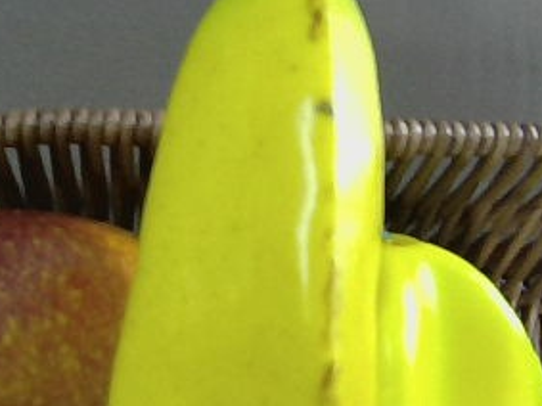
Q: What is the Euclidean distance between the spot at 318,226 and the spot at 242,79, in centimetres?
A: Approximately 3cm.
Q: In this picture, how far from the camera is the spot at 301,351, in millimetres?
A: Its depth is about 135mm.
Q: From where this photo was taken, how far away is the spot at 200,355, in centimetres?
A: Roughly 14cm.
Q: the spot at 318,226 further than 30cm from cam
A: no
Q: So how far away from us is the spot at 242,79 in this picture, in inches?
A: It's 6in away.
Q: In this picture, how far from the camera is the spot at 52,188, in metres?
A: It's about 0.19m away.
